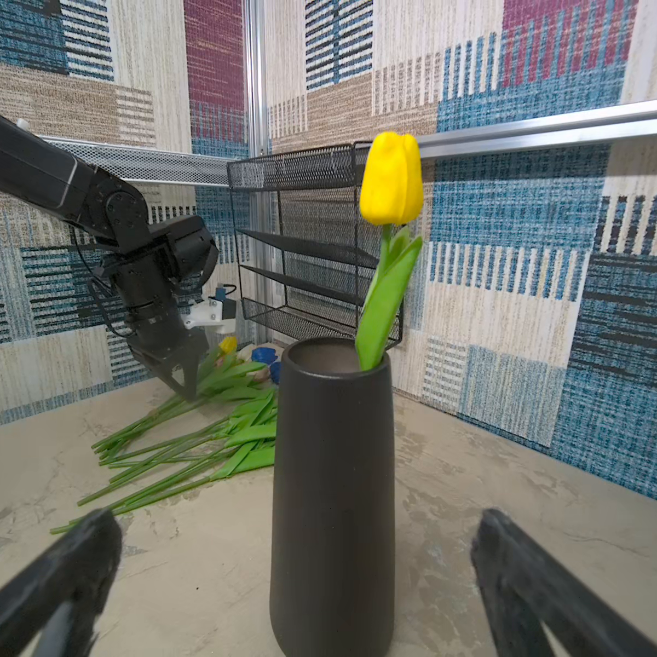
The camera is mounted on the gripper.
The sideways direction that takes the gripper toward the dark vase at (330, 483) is right.
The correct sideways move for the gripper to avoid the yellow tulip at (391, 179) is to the left.
